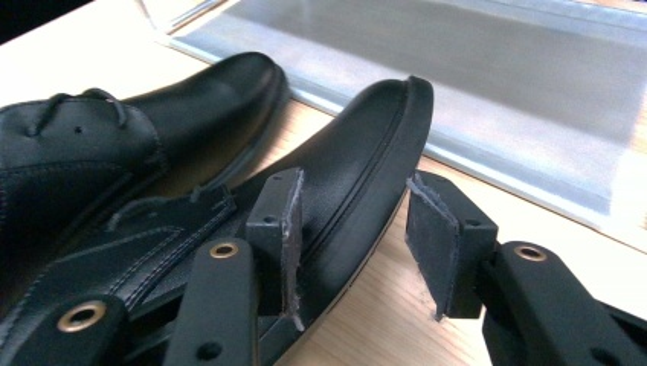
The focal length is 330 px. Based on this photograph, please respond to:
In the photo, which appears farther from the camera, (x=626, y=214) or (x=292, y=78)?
(x=292, y=78)

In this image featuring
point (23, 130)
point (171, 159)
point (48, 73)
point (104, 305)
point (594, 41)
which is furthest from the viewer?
point (48, 73)

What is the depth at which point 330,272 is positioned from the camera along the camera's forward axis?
0.360ft

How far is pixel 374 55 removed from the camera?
1.071 feet

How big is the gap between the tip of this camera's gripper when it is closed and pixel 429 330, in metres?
0.110

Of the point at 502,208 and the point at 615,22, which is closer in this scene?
the point at 502,208

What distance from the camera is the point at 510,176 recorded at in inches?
8.96

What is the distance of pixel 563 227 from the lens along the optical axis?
20.6 cm

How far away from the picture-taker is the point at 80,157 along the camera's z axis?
0.159 meters

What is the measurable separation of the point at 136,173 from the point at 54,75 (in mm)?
284

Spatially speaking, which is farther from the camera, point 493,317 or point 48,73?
point 48,73

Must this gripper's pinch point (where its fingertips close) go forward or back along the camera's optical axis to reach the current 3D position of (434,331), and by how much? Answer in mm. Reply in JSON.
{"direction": "forward", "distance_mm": 65}

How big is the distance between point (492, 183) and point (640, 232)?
8.4cm

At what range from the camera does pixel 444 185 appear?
0.094 meters

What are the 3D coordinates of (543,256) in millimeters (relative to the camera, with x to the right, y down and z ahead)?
(45, 15, 67)

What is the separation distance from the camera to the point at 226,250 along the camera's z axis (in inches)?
2.78

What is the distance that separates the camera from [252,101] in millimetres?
243

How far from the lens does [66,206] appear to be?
0.156 metres

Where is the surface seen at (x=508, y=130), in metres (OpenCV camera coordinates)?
(0.143, -0.040, 0.255)

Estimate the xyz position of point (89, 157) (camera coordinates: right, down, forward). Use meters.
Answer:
(-0.114, -0.012, 0.161)

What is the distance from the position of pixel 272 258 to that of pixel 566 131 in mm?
269

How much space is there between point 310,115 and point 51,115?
0.179 m

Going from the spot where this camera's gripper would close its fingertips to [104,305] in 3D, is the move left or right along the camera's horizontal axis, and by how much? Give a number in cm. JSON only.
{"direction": "left", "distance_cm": 4.6}

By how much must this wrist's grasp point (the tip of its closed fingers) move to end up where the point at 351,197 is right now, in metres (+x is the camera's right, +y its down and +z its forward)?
(0.003, -0.001, 0.021)

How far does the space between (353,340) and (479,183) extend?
0.136 meters

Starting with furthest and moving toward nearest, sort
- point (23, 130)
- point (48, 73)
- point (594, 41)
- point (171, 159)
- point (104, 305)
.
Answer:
point (48, 73)
point (594, 41)
point (171, 159)
point (23, 130)
point (104, 305)
